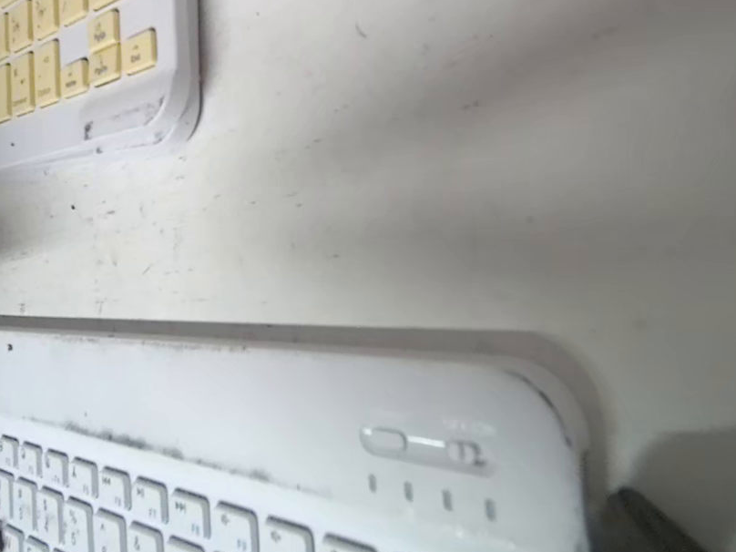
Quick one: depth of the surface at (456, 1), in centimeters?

Around 11.6 centimeters.

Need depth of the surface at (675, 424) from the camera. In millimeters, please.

Depth: 106 millimeters.

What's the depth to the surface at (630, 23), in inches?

Approximately 4.0 inches.

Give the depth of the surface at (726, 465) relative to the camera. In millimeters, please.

I'd say 103 millimeters.

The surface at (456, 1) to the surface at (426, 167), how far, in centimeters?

That's roughly 3.1 centimeters.

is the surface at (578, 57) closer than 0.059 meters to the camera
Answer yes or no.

no

